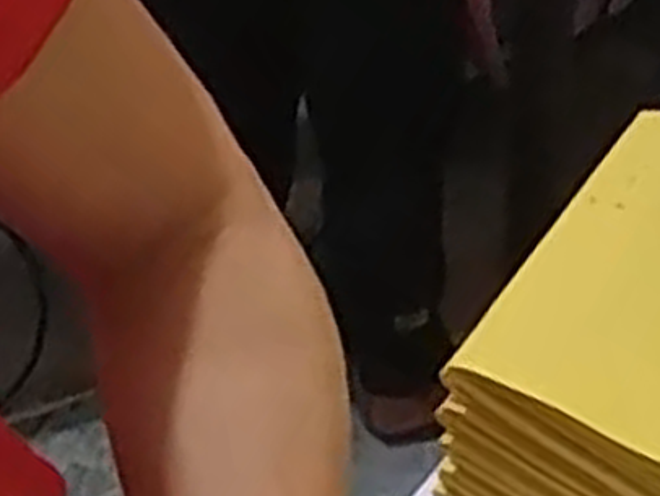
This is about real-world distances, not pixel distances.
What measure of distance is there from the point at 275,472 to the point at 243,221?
7.1cm

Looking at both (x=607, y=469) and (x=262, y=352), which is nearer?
(x=262, y=352)

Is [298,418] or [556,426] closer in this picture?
[298,418]

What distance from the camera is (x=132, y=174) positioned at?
34.2cm

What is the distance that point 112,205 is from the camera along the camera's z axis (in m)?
0.341

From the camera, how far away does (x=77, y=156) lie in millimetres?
335

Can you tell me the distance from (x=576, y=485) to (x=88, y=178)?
202 millimetres

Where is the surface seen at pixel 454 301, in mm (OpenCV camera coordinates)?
(151, 65, 1542)

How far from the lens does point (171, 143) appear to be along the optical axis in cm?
34.9

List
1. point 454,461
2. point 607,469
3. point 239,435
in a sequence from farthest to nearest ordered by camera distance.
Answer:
point 454,461 → point 607,469 → point 239,435

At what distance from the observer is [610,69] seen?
77.17 inches

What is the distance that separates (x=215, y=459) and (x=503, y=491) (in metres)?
0.161

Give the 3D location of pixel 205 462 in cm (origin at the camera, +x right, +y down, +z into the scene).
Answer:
(-3.3, 5.7, 34.6)

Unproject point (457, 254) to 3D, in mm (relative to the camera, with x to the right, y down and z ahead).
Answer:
(157, 8, 1559)

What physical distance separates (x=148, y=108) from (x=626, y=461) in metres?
0.192

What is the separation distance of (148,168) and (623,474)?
0.187 m

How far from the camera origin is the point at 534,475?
1.462 ft

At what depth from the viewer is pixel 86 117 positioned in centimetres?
33.3

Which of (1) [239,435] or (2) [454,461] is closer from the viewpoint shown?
(1) [239,435]

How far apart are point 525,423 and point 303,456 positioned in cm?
10.4

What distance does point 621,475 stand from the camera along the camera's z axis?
1.364ft

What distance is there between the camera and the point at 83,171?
1.104 feet

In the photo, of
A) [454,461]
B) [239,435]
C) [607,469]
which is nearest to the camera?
[239,435]
